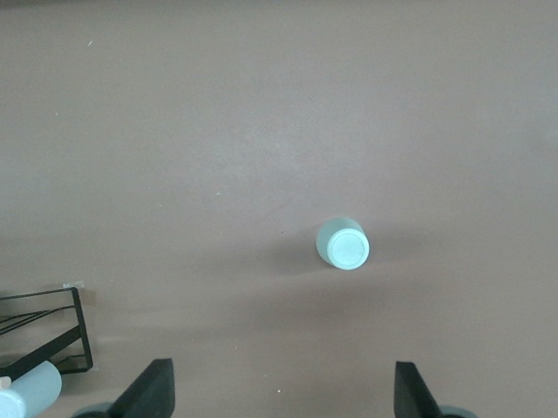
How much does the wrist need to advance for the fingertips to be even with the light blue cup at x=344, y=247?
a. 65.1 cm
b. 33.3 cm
b
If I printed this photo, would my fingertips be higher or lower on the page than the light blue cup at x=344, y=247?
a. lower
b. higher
a
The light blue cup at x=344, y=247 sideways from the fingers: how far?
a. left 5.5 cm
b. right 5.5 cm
b
